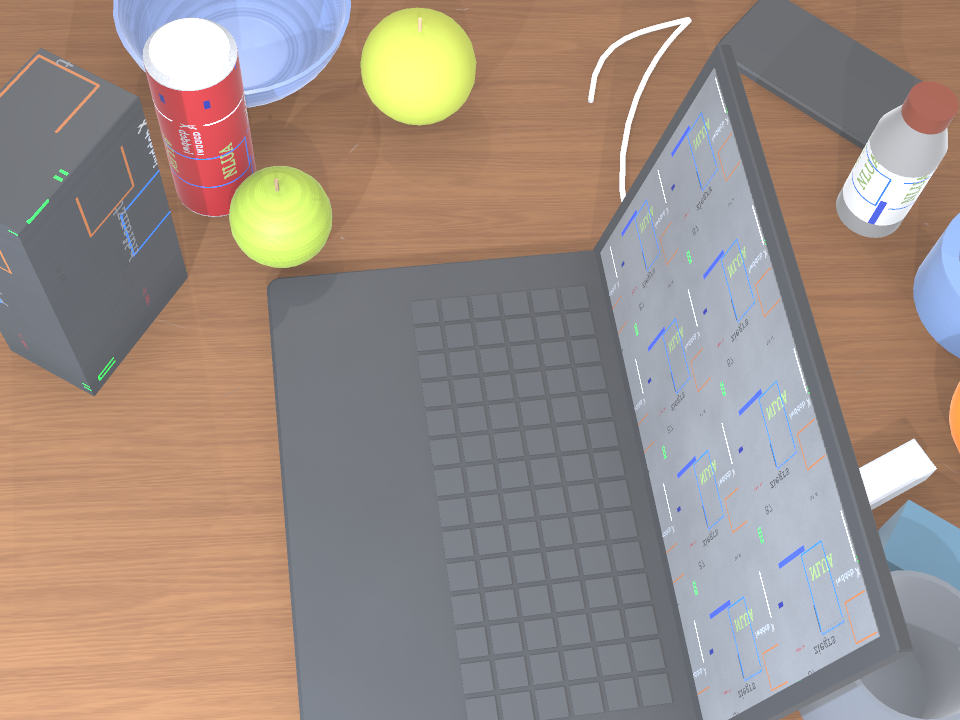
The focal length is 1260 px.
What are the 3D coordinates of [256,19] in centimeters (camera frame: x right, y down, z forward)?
(-15.8, -24.1, 89.3)

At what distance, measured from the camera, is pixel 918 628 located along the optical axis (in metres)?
0.690

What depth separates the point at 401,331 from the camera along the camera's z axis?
30.54 inches

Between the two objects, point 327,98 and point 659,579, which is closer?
point 659,579

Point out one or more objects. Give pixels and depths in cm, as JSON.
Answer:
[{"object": "phone", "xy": [817, 68], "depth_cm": 90.1}, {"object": "bottle", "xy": [897, 161], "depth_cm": 77.6}]

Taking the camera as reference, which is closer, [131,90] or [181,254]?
[181,254]

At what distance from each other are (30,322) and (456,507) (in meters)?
0.260

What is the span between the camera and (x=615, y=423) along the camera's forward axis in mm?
756

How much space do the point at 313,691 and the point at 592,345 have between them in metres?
0.266

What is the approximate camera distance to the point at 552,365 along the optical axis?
2.528 feet

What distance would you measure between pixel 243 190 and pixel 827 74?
1.394 ft

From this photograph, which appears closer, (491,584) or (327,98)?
(491,584)

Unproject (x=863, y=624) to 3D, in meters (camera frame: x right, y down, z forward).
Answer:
(0.161, 0.111, 0.528)

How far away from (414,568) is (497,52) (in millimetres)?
390

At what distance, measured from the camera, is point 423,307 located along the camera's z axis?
0.783m

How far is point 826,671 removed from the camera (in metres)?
0.556

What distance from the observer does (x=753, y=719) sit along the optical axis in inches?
24.36

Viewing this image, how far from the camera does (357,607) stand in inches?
27.33
